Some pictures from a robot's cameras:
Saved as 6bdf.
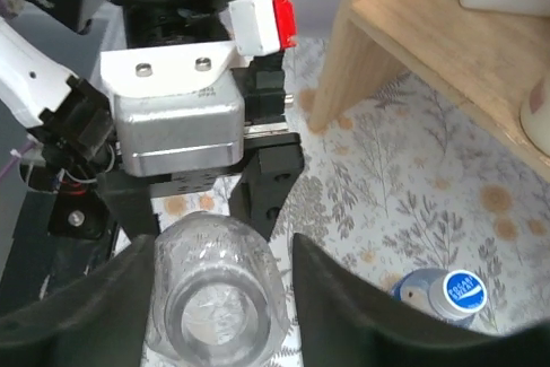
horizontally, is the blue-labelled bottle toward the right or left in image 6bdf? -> right
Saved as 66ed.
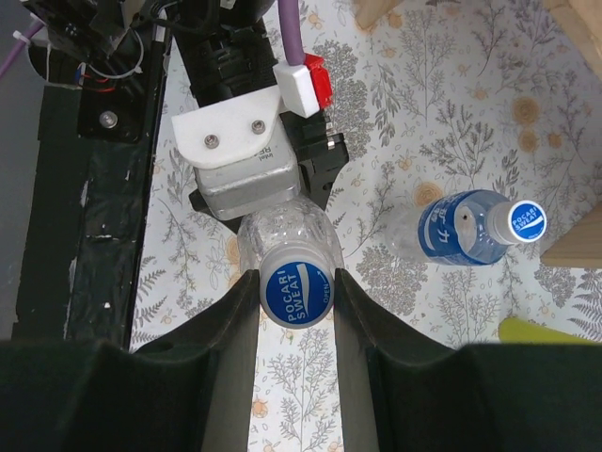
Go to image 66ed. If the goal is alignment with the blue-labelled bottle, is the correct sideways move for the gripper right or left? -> right
